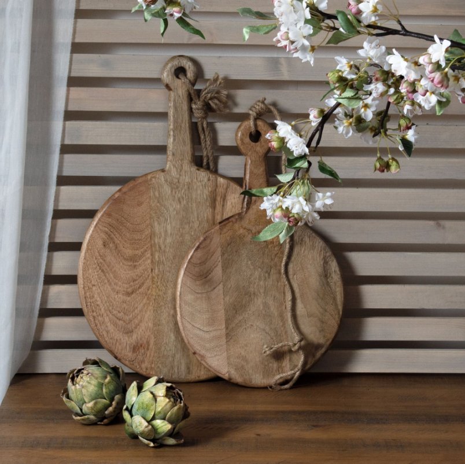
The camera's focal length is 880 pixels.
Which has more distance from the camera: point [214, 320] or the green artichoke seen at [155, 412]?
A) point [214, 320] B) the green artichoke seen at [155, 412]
A
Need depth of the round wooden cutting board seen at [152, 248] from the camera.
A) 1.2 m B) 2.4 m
A
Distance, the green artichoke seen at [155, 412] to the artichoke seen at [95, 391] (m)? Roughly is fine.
0.1 m
